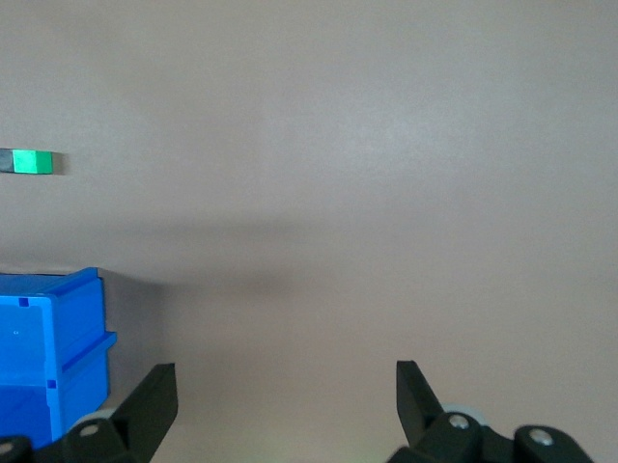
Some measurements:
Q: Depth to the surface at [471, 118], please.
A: 56.4 cm
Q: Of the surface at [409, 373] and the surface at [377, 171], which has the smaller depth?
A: the surface at [409, 373]
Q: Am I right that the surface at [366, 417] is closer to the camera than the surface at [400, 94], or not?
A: no
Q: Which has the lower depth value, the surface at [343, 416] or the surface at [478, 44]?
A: the surface at [478, 44]
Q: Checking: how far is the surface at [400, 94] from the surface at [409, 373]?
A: 51.1 cm
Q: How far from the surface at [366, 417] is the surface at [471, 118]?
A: 53.0 cm
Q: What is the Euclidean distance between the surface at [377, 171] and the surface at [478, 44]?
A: 23.4 cm
